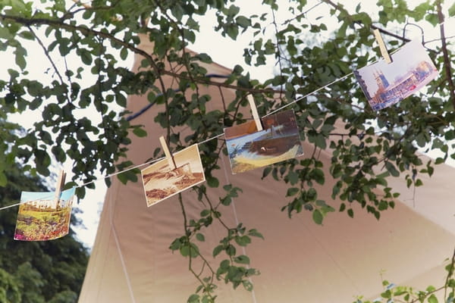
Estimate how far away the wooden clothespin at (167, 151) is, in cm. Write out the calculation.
Edge pixels: (161, 136), (174, 169)
True span: about 7.1 cm
Span in the image = sqrt((174 - 161)^2 + (169 - 136)^2) = 35 px
Focal length: about 1350 px
Depth = focal length * true span / span in the image = 1350 * 7.1 / 35 = 273.9 cm
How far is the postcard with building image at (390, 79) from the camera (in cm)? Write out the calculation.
Edge pixels: (364, 94), (431, 58)
True span: about 14.5 cm
Span in the image = sqrt((431 - 364)^2 + (94 - 58)^2) = 76 px
Depth = focal length * true span / span in the image = 1350 * 14.5 / 76 = 257.6 cm
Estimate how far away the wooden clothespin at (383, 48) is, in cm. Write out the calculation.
Edge pixels: (374, 29), (389, 63)
True span: about 7.0 cm
Span in the image = sqrt((389 - 374)^2 + (63 - 29)^2) = 37 px
Depth = focal length * true span / span in the image = 1350 * 7.0 / 37 = 255.4 cm
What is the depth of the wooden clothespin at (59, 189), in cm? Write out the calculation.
Edge pixels: (63, 170), (55, 208)
True span: about 7.8 cm
Span in the image = sqrt((63 - 55)^2 + (208 - 170)^2) = 39 px
Depth = focal length * true span / span in the image = 1350 * 7.8 / 39 = 270.0 cm
